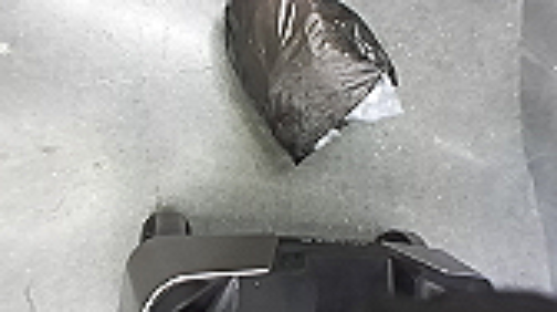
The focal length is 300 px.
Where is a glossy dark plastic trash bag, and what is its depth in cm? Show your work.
Location: (323, 71)
Endpoints: (246, 92), (366, 29)
Size in the image = √((366 − 246)² + (92 − 29)²) = 136 px
Actual size ≈ 24.3 cm
Distance = focal length × actual size / size in the image = 300 × 24.3 / 136 = 53.6 cm
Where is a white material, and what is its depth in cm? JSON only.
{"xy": [382, 101], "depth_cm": 52.6}
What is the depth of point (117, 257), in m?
0.595
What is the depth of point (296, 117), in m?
0.541
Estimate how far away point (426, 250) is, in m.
0.636
